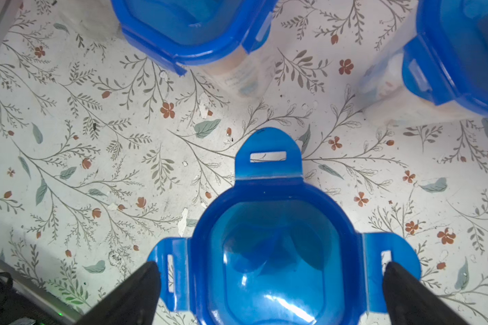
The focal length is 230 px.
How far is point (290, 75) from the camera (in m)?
0.259
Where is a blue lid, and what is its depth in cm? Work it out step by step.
Position in the image: (187, 9)
Edge pixels: (114, 9), (272, 9)
Size in the image = 272 - 114 = 158 px
True size ~ 8.1 cm
Depth = focal length * true size / size in the image = 230 * 8.1 / 158 = 11.8 cm
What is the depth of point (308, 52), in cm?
25.8
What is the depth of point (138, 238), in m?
0.270
